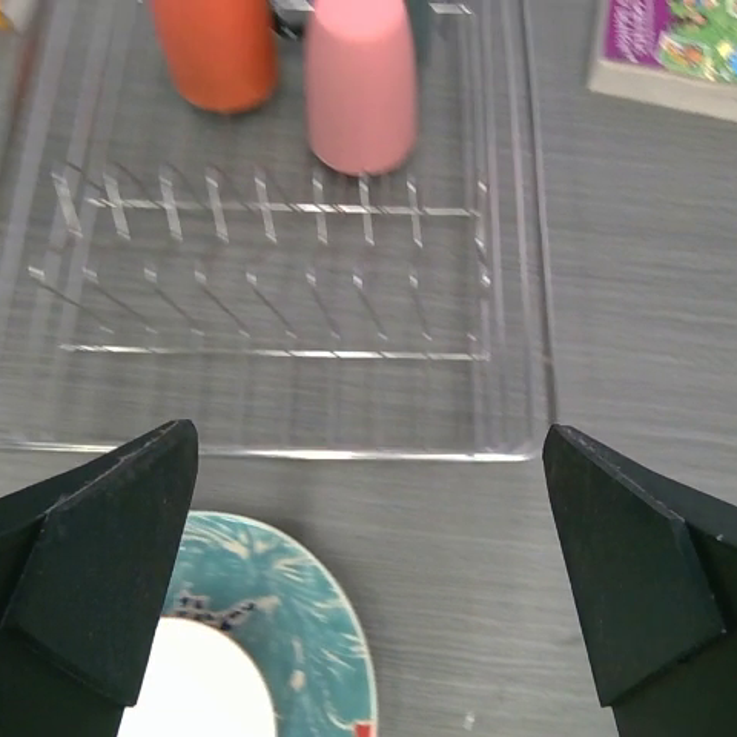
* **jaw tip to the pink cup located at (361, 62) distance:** 27.7 centimeters
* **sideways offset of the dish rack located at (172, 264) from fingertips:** 14.8 centimeters left
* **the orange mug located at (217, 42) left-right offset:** 10.5 centimeters left
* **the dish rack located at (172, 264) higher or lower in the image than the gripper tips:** higher
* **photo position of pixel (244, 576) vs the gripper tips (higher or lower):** lower
